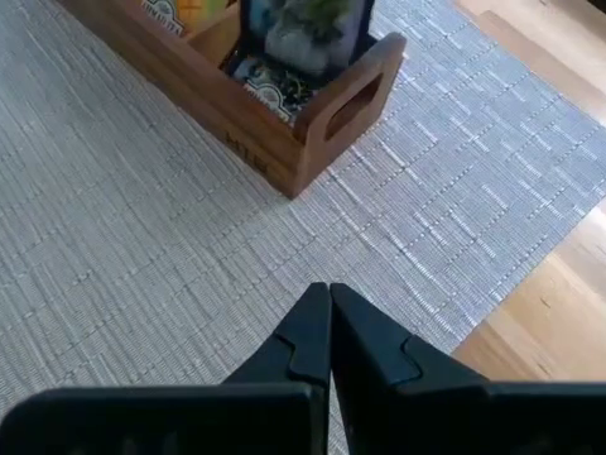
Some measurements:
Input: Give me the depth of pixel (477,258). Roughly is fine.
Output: Maybe 22 cm.
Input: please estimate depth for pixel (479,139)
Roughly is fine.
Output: Looks like 25 cm.
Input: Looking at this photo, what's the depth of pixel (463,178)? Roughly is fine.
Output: Approximately 24 cm.
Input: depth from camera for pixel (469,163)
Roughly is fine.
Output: 24 cm or so.
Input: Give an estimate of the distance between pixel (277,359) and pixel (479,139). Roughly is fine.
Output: About 23 cm.
